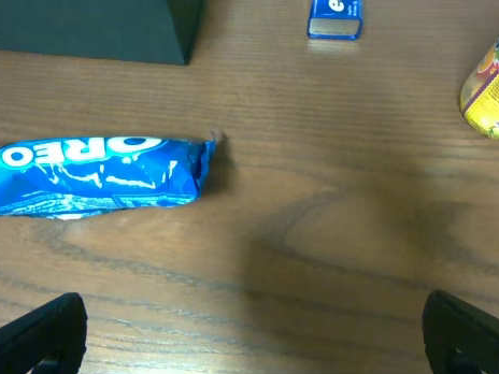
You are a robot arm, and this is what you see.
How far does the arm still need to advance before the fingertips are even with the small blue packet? 20.5 centimetres
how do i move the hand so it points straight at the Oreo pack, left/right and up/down Left: 10.4 centimetres, then up: 0.2 centimetres
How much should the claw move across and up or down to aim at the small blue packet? Right: 6.0 centimetres, then up: 8.2 centimetres
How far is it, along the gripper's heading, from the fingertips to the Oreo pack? 9.8 centimetres
